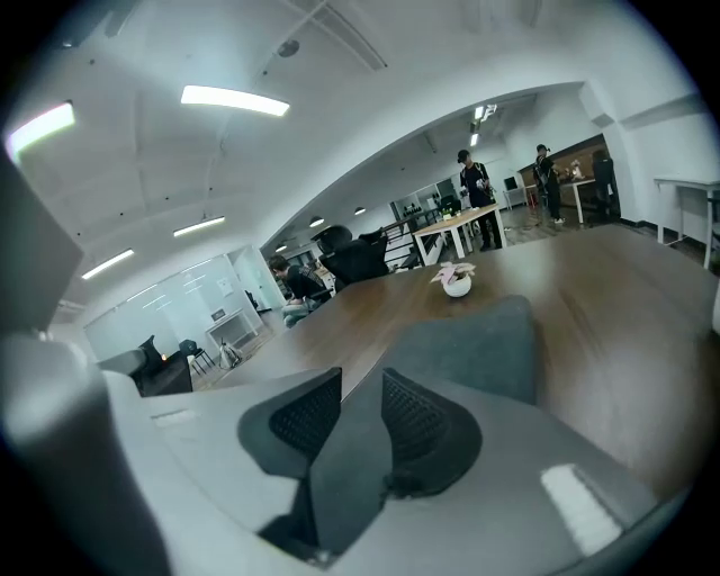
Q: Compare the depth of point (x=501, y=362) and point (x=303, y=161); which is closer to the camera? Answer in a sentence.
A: Point (x=501, y=362) is in front.
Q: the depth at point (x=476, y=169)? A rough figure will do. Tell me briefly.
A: 2.0 meters or so.
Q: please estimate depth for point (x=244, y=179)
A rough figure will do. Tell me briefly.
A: 3.3 meters, roughly.
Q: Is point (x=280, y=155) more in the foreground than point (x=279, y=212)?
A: yes
